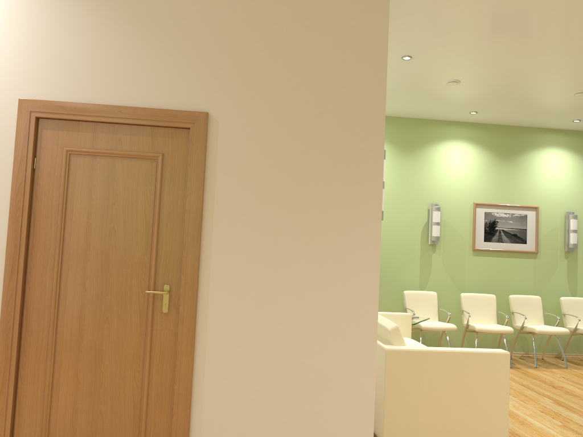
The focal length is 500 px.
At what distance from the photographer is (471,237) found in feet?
23.9

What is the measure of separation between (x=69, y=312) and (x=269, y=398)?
120cm

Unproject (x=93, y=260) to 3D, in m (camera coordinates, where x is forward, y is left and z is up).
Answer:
(2.78, 1.09, -0.23)

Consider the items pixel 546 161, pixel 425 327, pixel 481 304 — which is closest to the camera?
pixel 425 327

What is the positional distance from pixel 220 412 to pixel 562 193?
658 centimetres

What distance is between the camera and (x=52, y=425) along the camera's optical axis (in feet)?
8.90

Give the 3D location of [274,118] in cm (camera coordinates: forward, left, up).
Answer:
(292, 10, 58)

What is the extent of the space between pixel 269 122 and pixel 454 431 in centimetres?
236

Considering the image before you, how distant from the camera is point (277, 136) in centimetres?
292

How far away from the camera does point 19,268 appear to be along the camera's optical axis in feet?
8.92

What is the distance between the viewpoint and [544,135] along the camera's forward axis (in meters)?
7.49

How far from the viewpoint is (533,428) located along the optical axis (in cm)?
413

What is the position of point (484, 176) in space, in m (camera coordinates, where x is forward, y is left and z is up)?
(7.35, -2.81, 0.61)

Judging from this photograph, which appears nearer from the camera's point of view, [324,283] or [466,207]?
[324,283]

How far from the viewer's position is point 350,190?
2.95 meters

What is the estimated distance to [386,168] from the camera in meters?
7.21

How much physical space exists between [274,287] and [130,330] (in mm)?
827

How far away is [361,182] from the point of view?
116 inches

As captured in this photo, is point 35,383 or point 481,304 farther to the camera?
point 481,304

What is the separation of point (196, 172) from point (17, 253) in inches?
41.2

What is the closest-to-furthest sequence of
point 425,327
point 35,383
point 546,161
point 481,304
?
point 35,383 < point 425,327 < point 481,304 < point 546,161

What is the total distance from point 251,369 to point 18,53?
2.19 meters

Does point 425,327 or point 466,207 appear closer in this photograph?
point 425,327
